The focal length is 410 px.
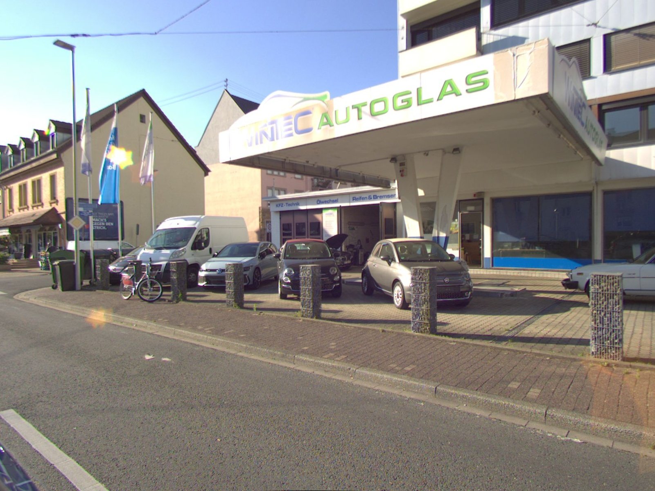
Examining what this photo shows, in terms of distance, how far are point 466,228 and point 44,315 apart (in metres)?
19.3

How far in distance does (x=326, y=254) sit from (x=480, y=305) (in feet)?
13.1

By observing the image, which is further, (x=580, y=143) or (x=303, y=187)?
(x=303, y=187)

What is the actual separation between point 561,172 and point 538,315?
872 cm

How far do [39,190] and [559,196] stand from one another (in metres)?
33.9

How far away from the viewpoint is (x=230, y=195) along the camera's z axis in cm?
4376

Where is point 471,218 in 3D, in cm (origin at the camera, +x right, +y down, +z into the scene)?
(773, -140, 2219)

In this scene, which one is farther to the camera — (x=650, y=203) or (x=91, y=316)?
(x=650, y=203)

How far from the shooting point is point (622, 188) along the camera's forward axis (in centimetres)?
1399

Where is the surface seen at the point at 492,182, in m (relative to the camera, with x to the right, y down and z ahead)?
(6.32, -2.35, 15.91)

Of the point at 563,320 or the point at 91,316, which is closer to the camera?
the point at 563,320

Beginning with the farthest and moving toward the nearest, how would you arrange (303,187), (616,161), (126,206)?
(303,187) > (126,206) > (616,161)

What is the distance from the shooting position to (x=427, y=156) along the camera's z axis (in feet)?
42.4

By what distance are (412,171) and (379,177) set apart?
13.9 feet

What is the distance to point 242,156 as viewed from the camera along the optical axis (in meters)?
10.5

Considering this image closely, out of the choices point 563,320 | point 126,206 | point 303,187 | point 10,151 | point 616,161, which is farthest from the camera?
point 303,187

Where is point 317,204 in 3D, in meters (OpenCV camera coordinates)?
(-0.55, -2.22, 22.78)

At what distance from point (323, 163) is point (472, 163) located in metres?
5.18

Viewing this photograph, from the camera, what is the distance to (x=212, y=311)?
9.14 m

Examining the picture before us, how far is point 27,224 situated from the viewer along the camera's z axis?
1041 inches

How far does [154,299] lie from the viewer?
11.0 m

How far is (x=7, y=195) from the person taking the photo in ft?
115

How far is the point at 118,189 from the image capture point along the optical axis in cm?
1744
